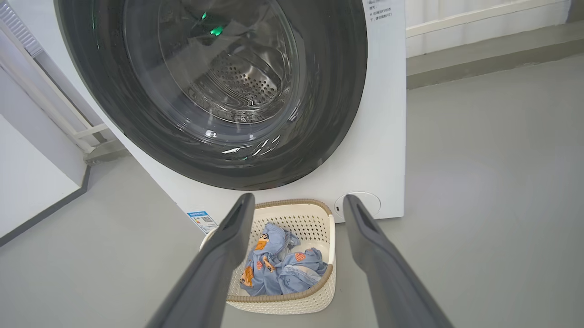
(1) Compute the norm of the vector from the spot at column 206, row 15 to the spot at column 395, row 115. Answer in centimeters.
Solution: About 34.6cm, straight-line.
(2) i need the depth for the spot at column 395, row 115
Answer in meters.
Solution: Its depth is about 0.379m.
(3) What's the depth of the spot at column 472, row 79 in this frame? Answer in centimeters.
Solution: Somewhere near 94.8cm.
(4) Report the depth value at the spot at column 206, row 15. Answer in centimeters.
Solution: Somewhere near 36.0cm.
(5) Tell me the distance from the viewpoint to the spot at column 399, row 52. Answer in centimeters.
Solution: It's 32.0cm away.
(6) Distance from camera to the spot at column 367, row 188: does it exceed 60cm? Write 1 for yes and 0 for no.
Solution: 0
